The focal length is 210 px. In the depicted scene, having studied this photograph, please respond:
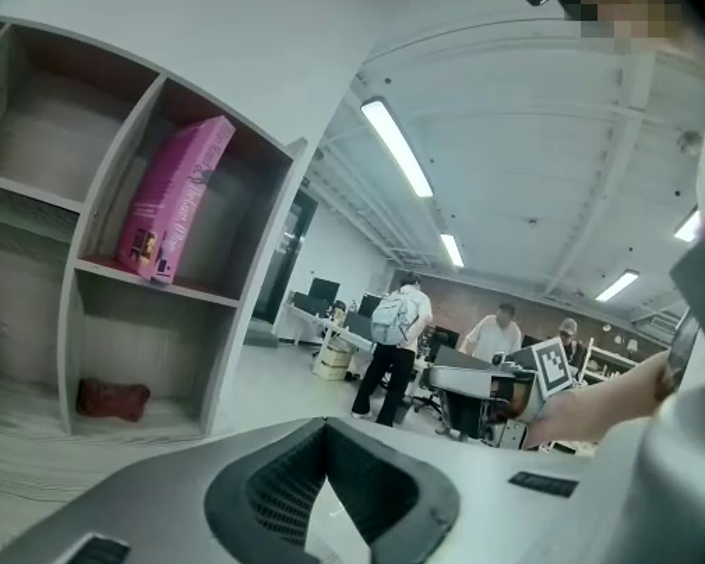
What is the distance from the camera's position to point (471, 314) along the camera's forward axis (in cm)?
454.4

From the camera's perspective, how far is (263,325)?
10.860ft

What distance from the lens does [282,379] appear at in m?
2.29

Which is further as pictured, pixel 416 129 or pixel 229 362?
pixel 416 129

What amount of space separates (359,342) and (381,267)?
319.9 centimetres

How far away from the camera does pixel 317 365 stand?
9.225 ft

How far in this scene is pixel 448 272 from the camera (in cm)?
494.5

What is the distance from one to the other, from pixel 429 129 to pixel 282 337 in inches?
141.59

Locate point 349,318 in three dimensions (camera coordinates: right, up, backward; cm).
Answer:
(-3.3, -47.6, -267.9)

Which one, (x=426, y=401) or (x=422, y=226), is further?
(x=422, y=226)

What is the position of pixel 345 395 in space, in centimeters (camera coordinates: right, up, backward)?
(-7.0, -143.8, -242.4)

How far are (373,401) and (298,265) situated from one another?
244.6 cm

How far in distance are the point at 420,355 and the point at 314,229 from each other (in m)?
2.67

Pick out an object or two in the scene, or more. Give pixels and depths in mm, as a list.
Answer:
- book (172, 200): 211 mm

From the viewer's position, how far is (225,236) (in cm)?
39.4

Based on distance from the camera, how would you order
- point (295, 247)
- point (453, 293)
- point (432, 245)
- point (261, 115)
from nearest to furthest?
1. point (261, 115)
2. point (295, 247)
3. point (432, 245)
4. point (453, 293)

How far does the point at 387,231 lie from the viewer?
431.0 cm

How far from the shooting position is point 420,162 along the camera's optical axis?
180.3 centimetres
